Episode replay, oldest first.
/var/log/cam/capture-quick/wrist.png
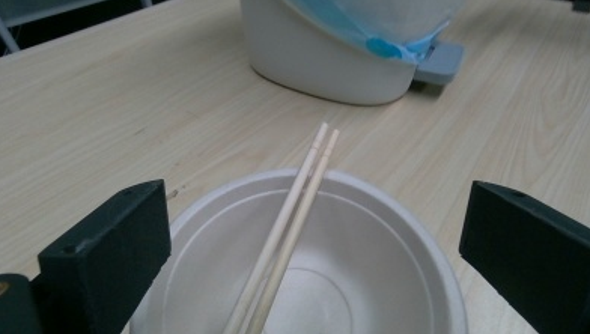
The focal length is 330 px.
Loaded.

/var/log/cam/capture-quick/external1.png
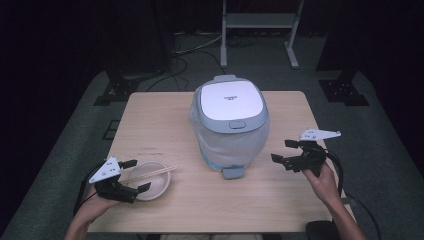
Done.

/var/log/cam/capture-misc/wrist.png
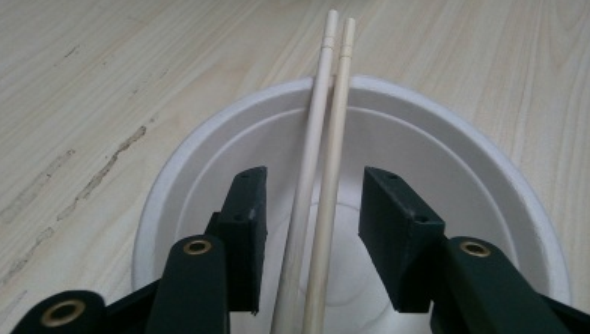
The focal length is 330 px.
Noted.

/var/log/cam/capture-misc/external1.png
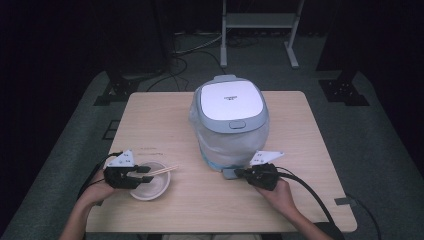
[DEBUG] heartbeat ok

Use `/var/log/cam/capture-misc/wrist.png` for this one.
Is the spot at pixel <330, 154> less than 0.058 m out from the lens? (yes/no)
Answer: no
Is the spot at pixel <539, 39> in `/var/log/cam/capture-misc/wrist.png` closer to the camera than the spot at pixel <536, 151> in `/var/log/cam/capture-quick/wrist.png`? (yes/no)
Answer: yes
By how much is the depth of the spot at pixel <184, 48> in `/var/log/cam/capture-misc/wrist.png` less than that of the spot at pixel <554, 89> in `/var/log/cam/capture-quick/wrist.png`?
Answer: 0.120 m
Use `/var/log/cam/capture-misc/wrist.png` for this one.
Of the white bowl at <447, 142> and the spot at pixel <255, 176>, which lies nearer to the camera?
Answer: the spot at pixel <255, 176>
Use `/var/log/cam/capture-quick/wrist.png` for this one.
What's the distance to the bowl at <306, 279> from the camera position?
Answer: 0.182 m
